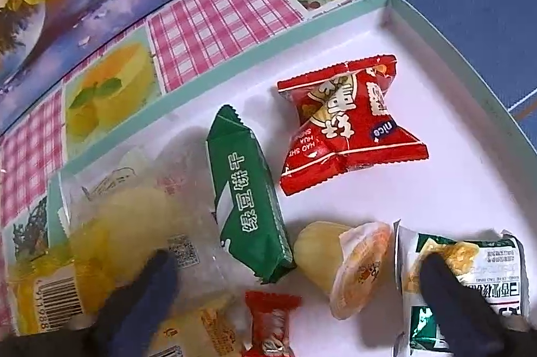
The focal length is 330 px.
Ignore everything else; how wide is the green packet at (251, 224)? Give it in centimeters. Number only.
2.9
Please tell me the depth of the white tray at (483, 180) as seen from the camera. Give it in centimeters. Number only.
16.7
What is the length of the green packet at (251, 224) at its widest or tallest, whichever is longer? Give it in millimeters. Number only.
86
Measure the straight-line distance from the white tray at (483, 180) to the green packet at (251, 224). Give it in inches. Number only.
5.1
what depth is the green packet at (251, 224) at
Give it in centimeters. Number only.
14.6
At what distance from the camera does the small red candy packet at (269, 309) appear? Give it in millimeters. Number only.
154
